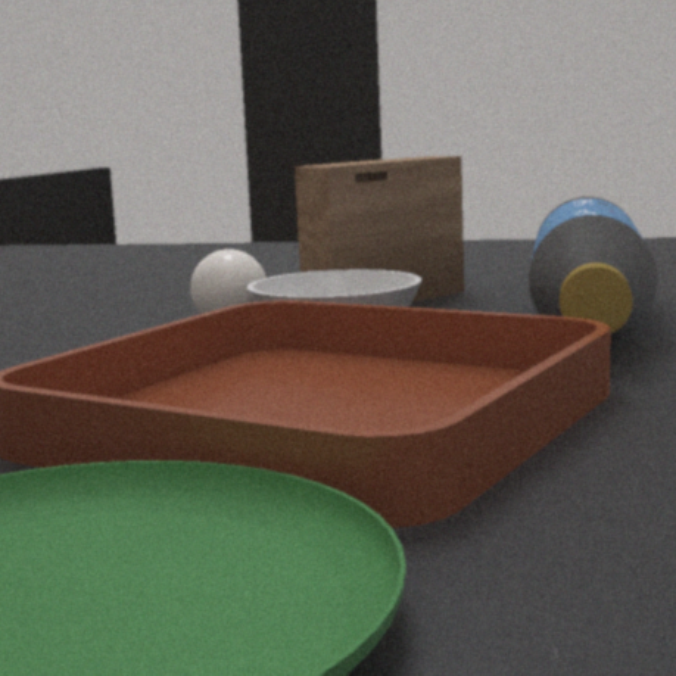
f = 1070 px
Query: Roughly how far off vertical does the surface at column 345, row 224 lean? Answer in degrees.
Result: 0 deg
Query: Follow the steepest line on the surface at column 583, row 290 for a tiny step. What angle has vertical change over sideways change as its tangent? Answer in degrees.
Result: 90 deg
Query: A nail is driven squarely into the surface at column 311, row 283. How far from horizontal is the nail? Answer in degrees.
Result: 25 deg
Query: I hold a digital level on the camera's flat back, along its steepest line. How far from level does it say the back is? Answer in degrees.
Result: 78 deg
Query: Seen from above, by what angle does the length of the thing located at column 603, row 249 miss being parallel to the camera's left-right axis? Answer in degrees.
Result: 78 deg
